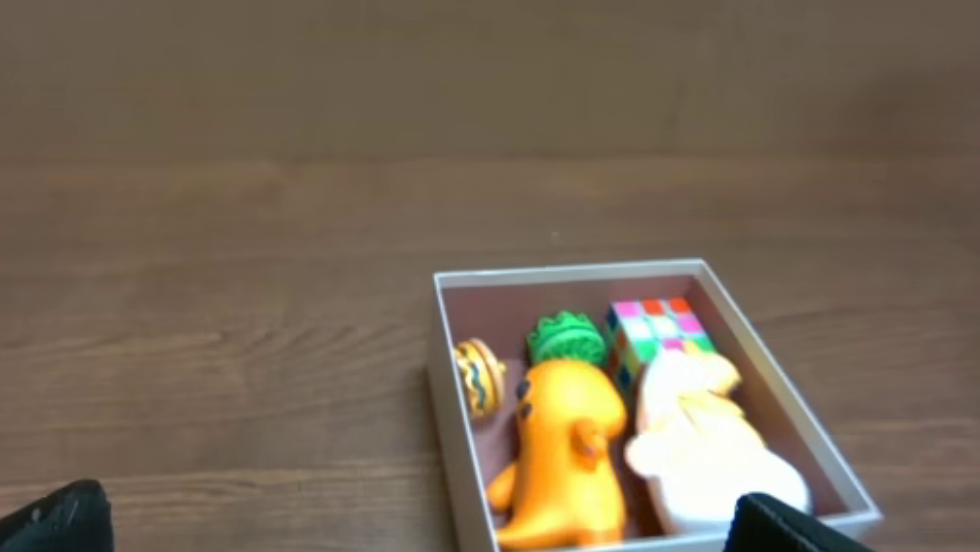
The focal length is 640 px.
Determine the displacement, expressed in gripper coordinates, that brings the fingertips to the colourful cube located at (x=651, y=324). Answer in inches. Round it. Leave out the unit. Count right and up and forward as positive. 6, -6, 12
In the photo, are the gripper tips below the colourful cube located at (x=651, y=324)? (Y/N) Y.
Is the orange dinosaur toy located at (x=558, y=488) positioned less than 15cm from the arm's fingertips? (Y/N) N.
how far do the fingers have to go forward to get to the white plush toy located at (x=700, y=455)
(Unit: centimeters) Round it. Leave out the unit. 20
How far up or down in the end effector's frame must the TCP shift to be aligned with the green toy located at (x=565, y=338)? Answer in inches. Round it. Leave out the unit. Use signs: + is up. -6
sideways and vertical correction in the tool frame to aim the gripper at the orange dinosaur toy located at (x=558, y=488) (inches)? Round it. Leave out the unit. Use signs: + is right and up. 3, -7
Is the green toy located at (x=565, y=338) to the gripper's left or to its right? right
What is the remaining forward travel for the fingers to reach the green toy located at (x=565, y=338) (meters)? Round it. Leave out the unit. 0.30
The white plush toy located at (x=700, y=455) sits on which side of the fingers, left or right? right
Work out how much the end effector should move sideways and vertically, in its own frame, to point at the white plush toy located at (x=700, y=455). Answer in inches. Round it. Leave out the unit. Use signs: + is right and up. 6, -6
